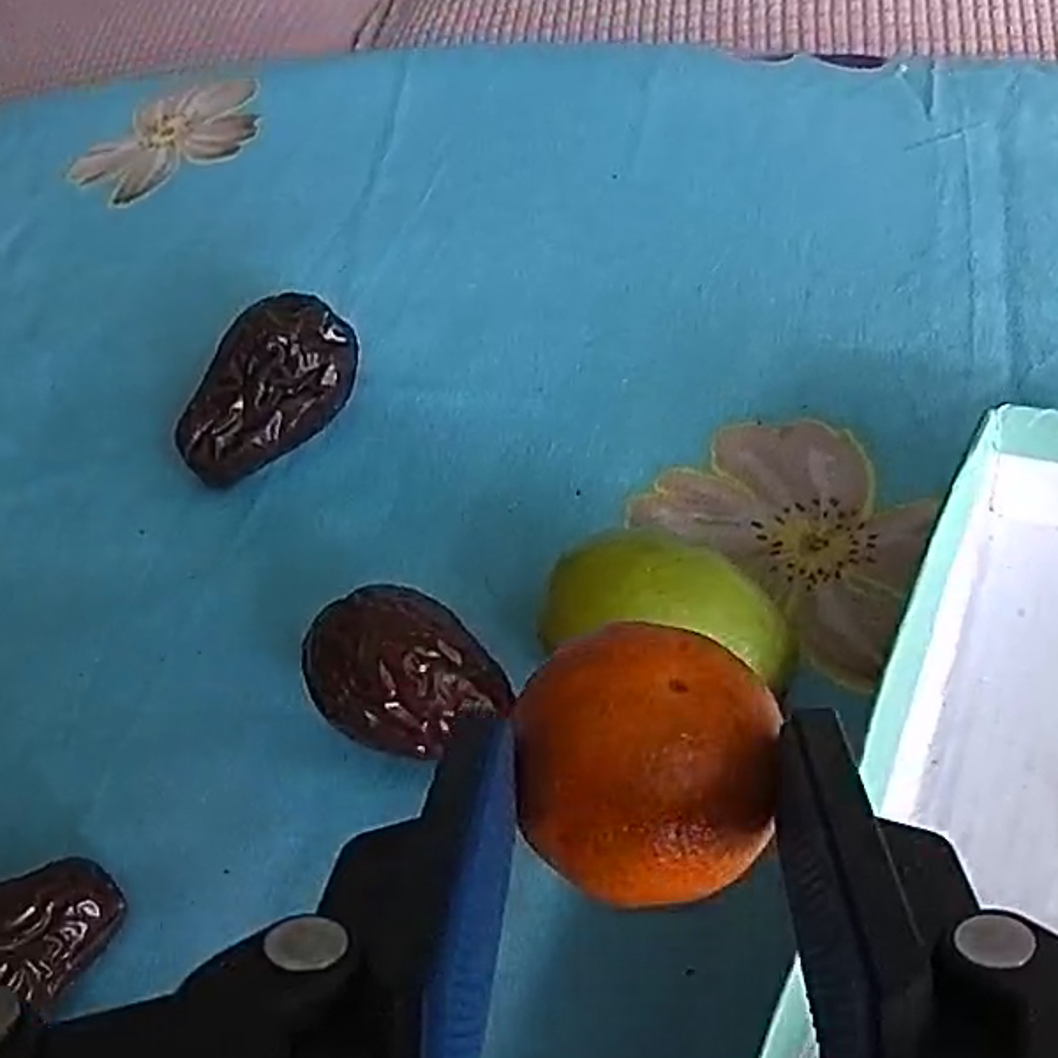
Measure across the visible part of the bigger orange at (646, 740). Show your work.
Actual size ≈ 3.5 cm
Opposite edges: (646, 623), (646, 905)
Apparent size = 905 - 623 = 282 px
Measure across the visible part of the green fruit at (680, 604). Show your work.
Actual size ≈ 4.5 cm
Opposite edges: (548, 582), (788, 623)
Apparent size = √((788 - 548)² + (623 - 582)²) = 243 px
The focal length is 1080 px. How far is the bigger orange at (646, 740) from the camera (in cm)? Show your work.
Depth = focal length · actual size / apparent size = 1080 · 3.5 / 282 = 13.4 cm
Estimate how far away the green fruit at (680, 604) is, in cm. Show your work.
Depth = focal length · actual size / apparent size = 1080 · 4.5 / 243 = 20.0 cm
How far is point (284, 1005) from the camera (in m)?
0.07
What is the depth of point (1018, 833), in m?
0.18
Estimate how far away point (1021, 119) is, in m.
0.32
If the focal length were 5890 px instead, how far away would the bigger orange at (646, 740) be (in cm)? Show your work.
Depth = focal length · actual size / apparent size = 5890 · 3.5 / 282 = 73.1 cm
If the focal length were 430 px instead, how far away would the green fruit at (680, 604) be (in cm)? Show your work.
Depth = focal length · actual size / apparent size = 430 · 4.5 / 243 = 8.0 cm
